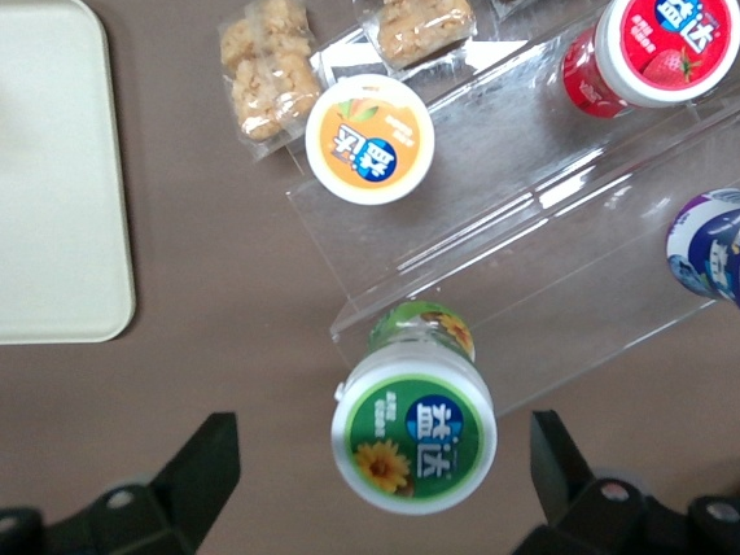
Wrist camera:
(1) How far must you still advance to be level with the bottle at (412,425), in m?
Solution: 0.005 m
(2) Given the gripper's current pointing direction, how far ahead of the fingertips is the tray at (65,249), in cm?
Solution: 24.4 cm
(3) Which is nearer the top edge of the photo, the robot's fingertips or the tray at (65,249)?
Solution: The tray at (65,249)
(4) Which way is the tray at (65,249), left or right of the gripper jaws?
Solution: Left
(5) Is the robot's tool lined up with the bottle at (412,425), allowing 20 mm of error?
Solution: Yes
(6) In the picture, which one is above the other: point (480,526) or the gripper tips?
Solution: The gripper tips
